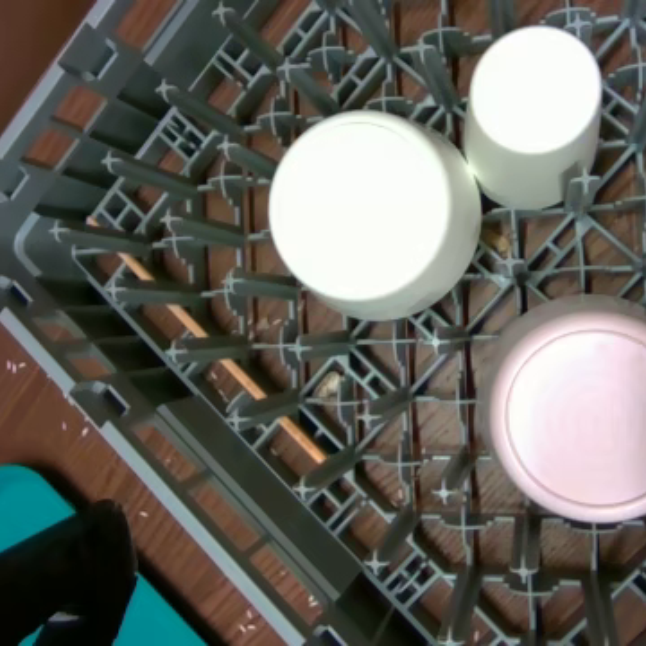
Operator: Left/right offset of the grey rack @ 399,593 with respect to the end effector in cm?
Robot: Left: 0.6 cm
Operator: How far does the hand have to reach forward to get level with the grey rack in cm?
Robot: 19.6 cm
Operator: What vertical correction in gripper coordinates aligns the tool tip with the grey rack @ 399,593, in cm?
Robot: Down: 24.5 cm
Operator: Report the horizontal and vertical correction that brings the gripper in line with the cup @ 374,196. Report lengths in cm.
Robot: Left: 1.8 cm; up: 0.6 cm
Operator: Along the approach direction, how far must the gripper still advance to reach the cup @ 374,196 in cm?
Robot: 22.3 cm
